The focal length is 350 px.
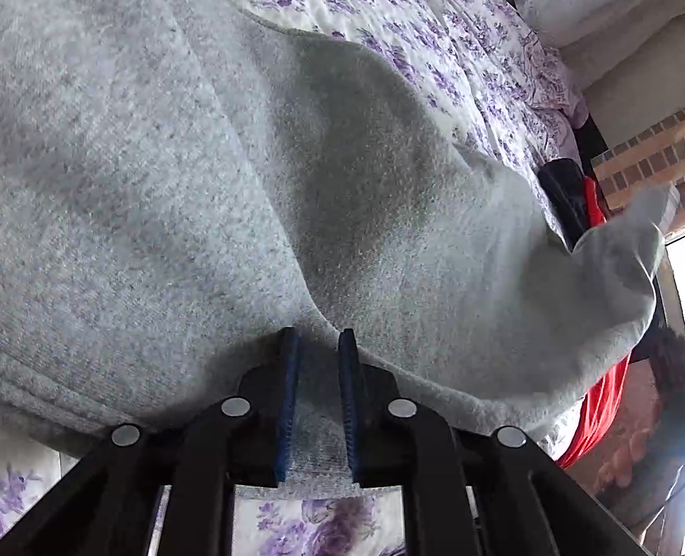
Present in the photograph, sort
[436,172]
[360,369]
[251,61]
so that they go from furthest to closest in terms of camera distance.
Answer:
[436,172] → [251,61] → [360,369]

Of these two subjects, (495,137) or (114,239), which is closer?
(114,239)

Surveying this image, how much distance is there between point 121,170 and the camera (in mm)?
73

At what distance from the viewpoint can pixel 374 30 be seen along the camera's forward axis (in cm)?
28.1

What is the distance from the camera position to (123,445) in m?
0.06

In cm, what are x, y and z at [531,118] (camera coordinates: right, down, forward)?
(44.4, -35.4, 66.7)

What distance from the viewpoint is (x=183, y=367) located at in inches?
3.47

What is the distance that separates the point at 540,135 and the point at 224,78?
802mm

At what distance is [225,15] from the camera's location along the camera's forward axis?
4.75 inches

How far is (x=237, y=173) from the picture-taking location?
0.10m

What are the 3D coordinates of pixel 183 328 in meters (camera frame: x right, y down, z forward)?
(-0.043, 0.014, 0.089)

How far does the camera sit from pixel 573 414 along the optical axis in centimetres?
32.7

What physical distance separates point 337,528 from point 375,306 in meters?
0.10

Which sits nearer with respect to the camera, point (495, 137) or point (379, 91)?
point (379, 91)

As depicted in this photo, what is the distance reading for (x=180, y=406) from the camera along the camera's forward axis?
0.278 feet

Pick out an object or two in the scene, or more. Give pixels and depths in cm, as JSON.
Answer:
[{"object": "red garment", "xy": [597, 394], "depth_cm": 37.5}, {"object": "heather-grey fleece pants", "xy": [100, 153], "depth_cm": 6.9}]

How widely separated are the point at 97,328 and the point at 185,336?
0.03 m

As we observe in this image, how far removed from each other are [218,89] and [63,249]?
0.08 metres
